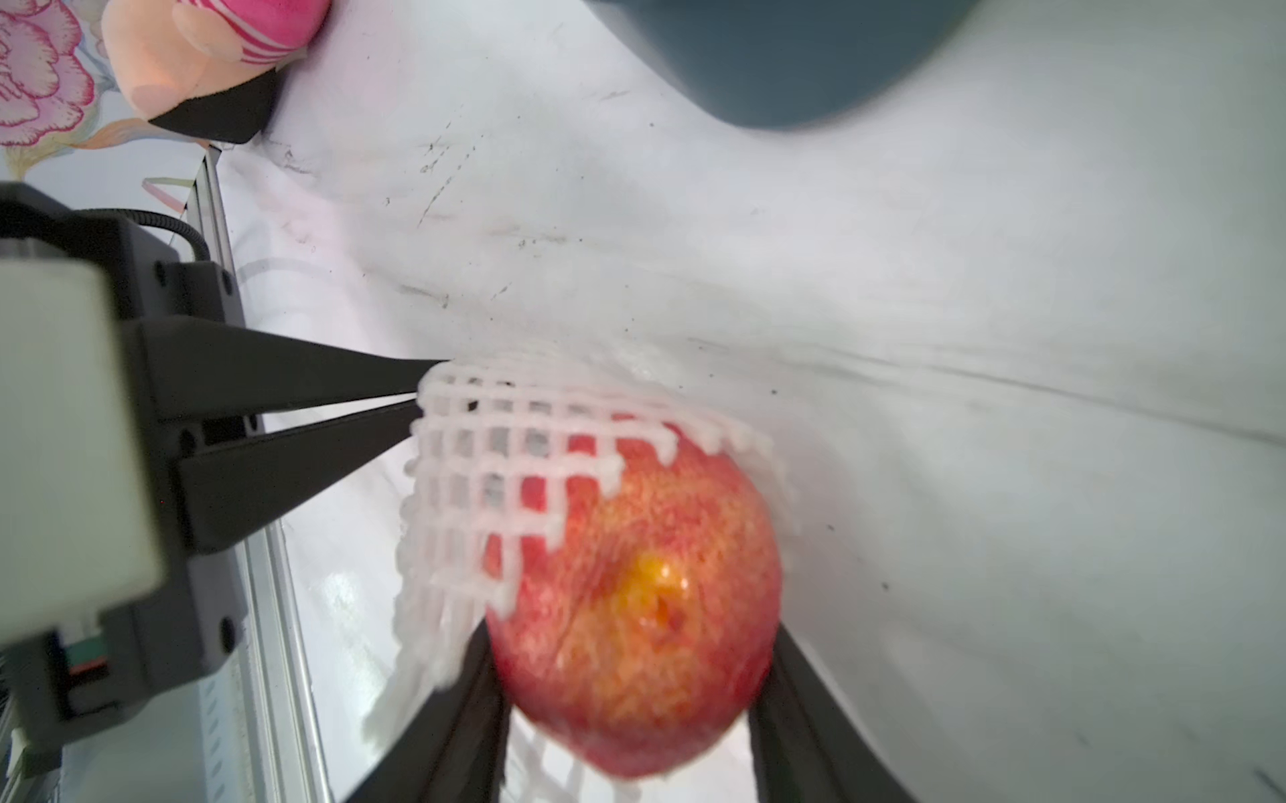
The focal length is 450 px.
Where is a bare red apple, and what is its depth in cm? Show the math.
Location: (631, 648)
Edges: (564, 540), (759, 686)
Apparent size = sqrt((759 - 564)^2 + (686 - 540)^2) = 244 px
Actual size ≈ 3.8 cm
Depth = focal length * actual size / apparent size = 450 * 3.8 / 244 = 7.0 cm
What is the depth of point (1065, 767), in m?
0.081
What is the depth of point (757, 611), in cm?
7.1
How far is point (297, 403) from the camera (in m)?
0.101
